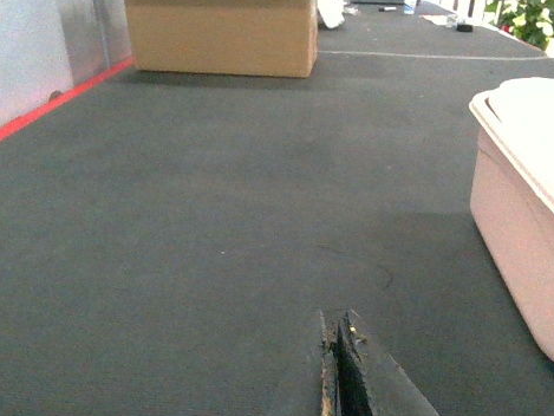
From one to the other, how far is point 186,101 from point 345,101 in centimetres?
34.3

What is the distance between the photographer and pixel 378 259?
50.5 cm

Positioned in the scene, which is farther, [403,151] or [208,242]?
[403,151]

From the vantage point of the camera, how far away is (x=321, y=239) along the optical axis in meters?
0.543

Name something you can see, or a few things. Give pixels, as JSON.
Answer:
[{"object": "box", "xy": [221, 28]}]

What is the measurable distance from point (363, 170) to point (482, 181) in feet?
0.735

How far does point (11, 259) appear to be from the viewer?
1.686ft

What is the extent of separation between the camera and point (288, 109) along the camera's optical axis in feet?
3.214

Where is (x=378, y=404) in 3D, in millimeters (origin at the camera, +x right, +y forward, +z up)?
(15, 70, -30)

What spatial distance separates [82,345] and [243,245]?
0.645 feet

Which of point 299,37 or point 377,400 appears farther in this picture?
point 299,37

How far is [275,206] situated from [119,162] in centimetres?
28.1

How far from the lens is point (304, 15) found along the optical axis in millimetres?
1120

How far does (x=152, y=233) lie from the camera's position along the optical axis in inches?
21.96

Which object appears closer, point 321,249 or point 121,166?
point 321,249

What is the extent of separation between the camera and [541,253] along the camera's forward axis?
14.18 inches

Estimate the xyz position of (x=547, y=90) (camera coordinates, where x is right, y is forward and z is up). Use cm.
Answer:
(27.5, 47.6, 12.0)

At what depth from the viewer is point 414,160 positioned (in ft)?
2.451
